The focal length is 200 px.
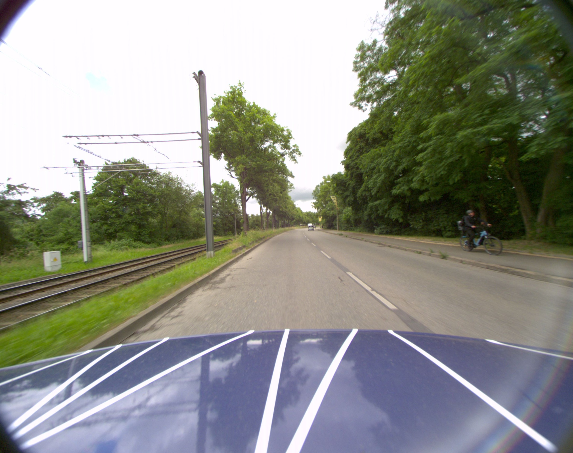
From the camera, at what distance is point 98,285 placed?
829cm

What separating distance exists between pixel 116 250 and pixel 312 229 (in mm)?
51415

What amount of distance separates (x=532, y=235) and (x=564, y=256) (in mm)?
2741

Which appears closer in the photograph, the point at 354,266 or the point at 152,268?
the point at 354,266

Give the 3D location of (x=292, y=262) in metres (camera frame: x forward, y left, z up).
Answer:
(10.11, -0.25, -1.66)

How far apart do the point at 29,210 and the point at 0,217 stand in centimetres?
149

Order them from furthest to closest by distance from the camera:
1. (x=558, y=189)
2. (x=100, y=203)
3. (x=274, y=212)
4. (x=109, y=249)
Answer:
(x=274, y=212) > (x=100, y=203) > (x=109, y=249) > (x=558, y=189)

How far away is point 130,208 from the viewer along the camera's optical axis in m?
23.2

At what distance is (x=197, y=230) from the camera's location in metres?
37.5

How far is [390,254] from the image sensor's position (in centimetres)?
1134

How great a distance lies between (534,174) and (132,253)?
93.1 feet

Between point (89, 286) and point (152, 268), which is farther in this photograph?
point (152, 268)

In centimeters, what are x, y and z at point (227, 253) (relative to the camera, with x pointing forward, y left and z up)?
(1171, 347, -145)

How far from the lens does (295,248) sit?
1613 centimetres

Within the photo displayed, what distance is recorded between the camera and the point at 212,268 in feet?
27.1

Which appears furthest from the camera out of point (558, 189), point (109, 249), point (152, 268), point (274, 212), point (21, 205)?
point (274, 212)

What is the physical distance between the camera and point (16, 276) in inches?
417

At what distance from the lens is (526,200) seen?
934 centimetres

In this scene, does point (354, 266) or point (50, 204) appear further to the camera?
point (50, 204)

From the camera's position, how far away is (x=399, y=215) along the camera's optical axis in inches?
703

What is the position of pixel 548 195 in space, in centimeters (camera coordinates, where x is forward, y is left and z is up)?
(821, -1064, 136)

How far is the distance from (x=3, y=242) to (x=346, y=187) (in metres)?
31.6

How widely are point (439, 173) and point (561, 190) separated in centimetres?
419
